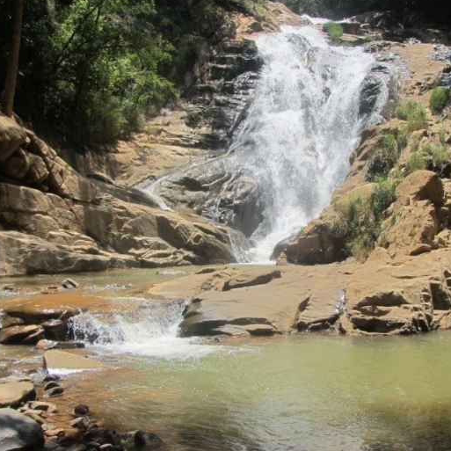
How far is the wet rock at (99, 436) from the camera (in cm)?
435.0
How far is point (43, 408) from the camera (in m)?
5.07
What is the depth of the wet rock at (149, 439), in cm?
439.1
